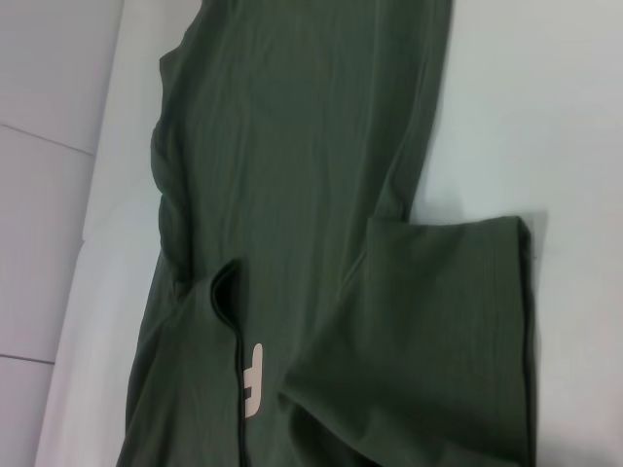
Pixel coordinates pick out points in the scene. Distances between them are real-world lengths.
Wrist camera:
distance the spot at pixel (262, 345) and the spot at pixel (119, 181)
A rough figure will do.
57 cm
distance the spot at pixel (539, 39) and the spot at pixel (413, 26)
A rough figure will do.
9 cm
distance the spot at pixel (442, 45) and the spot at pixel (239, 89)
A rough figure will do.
27 cm
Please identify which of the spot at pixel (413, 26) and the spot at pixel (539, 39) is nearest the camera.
the spot at pixel (539, 39)
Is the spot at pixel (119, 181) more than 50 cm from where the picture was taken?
yep
